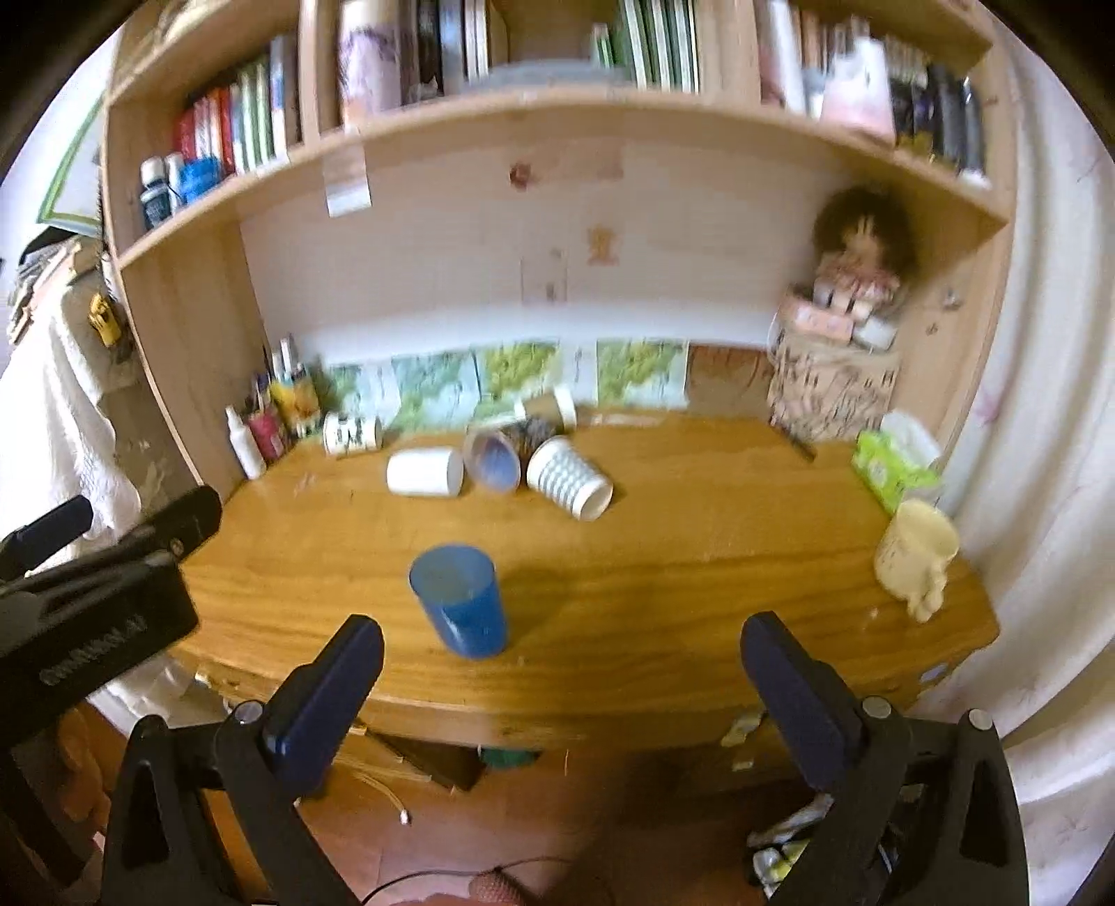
Operator: Looking at the picture, what's the actual width of the blue cup at x=454, y=586 (cm)?
Robot: 5.9
Operator: What is the depth value of the blue cup at x=454, y=586 (cm)?
Robot: 31.1
